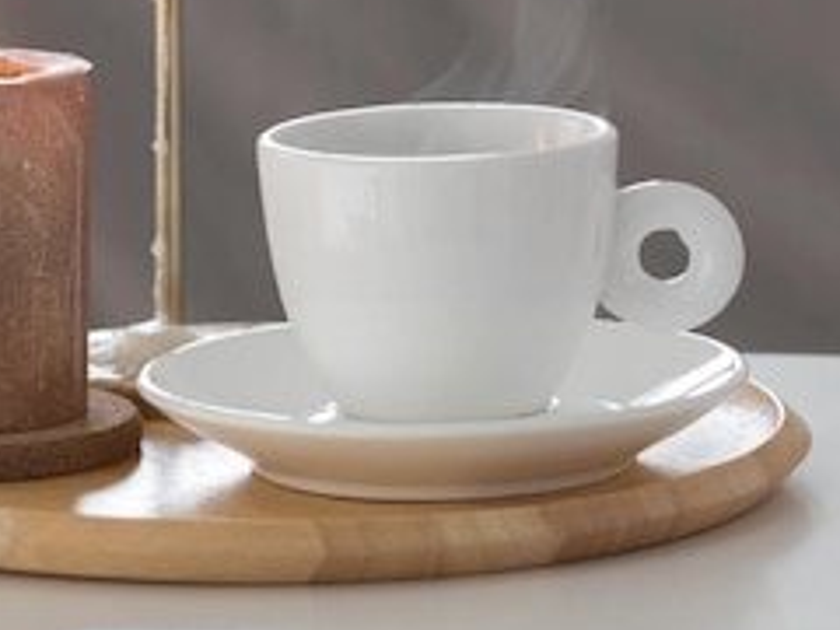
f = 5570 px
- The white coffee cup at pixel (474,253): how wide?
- Just about 0.08 m.
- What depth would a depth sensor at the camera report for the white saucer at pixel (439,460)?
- About 1.37 m from the camera.
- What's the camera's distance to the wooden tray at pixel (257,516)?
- Approximately 1.36 m.
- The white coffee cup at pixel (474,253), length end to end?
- My estimate is 0.12 m.
